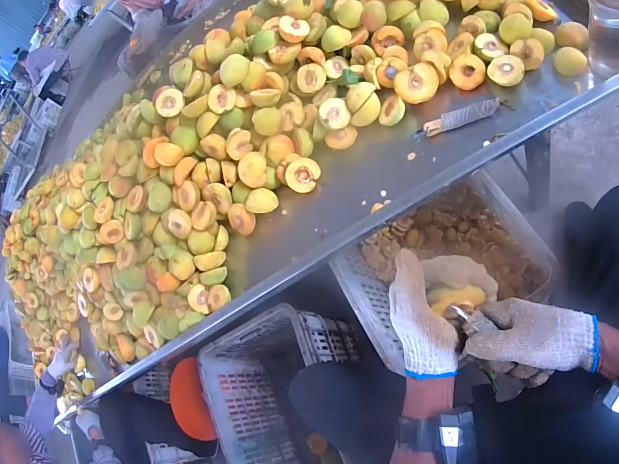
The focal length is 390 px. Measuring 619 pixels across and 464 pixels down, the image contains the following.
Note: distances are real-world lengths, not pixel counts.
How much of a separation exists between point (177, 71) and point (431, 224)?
707 mm

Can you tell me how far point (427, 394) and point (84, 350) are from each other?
52.86 inches

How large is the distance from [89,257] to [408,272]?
0.901 metres

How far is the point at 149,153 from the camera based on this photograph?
775mm

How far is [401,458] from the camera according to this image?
0.357m

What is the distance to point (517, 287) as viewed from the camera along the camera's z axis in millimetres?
735

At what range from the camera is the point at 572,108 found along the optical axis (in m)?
0.453

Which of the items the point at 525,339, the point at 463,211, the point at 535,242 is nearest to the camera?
the point at 525,339

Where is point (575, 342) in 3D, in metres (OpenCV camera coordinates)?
(0.247, 0.108, 0.295)

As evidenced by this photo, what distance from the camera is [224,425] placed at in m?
0.915

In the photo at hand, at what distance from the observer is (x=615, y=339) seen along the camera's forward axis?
27.4 centimetres

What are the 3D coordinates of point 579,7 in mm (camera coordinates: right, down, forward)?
(487, -452, 524)

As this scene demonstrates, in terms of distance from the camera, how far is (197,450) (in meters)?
1.163

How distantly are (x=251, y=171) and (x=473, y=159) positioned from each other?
0.419 metres

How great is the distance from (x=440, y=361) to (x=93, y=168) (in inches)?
34.75

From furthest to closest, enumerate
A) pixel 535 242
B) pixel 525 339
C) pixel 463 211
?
1. pixel 463 211
2. pixel 535 242
3. pixel 525 339

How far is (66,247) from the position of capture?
1.024m

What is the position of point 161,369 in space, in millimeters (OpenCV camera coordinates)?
(-570, 488, 1299)

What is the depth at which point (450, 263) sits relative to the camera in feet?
1.183

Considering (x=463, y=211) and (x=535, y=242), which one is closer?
(x=535, y=242)

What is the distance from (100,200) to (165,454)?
829mm
